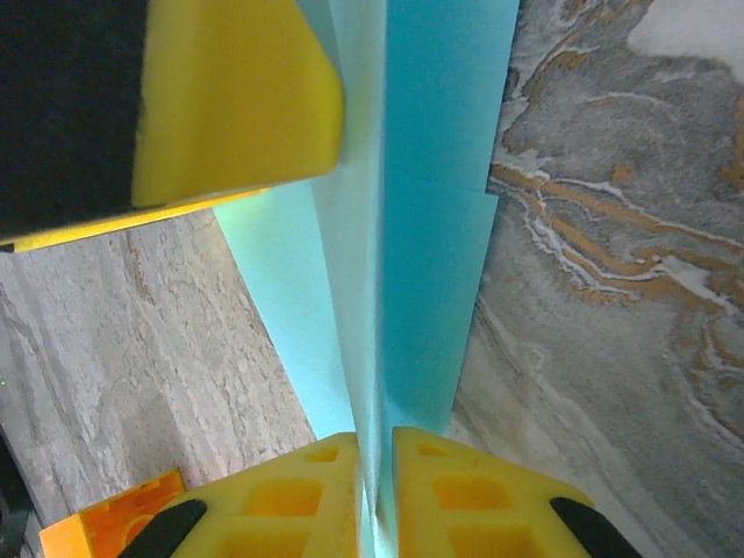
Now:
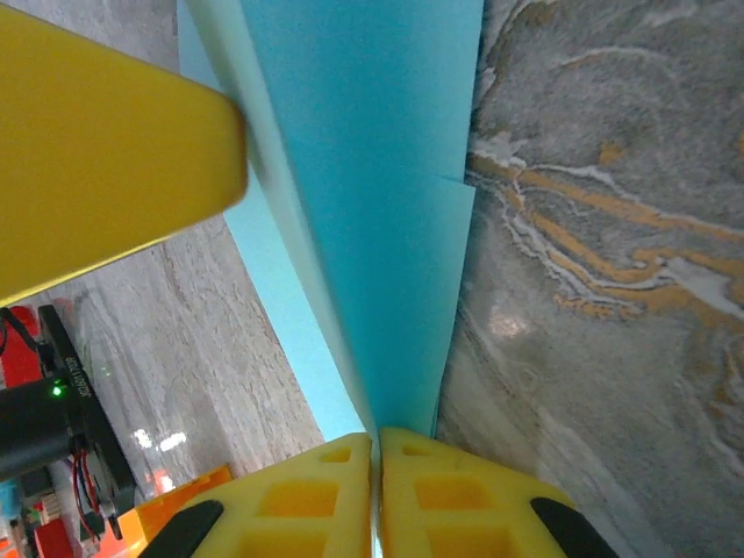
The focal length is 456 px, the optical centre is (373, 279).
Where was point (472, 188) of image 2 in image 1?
[495, 197]
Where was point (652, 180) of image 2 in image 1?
[654, 196]
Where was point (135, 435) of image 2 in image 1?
[44, 447]
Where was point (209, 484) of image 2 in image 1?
[159, 489]
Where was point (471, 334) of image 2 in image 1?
[484, 320]
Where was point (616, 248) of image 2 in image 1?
[622, 247]
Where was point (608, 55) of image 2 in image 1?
[626, 98]
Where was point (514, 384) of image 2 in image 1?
[522, 363]
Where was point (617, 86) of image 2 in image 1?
[631, 122]
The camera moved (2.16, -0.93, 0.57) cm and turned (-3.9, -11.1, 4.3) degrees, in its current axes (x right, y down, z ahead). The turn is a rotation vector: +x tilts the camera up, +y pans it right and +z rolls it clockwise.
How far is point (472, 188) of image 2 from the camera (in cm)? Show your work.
Same point in image 1: (495, 197)
Lens distortion: small
With the camera's turn undone = (495, 197) rotated by (3.9, 11.1, -4.3) degrees = (590, 144)
Parallax in x = 590 - 472 = 118 px
Pixels from centre = 590 - 373 = 217 px
Depth = (focal length × move right - pixels from centre × move ahead) / parallax = (456 × 2.16 - 217 × 0.57) / 118 = (984.96 - 123.69) / 118 = 861.27 / 118 = 7.3 cm
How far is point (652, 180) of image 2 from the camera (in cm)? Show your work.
Same point in image 1: (654, 196)
Lens distortion: small
With the camera's turn undone = (654, 196) rotated by (3.9, 11.1, -4.3) degrees = (791, 119)
Parallax in x = 791 - 652 = 139 px
Pixels from centre = 791 - 373 = 418 px
Depth = (focal length × move right - pixels from centre × move ahead) / parallax = (456 × 2.16 - 418 × 0.57) / 139 = (984.96 - 238.26) / 139 = 746.7 / 139 = 5.4 cm
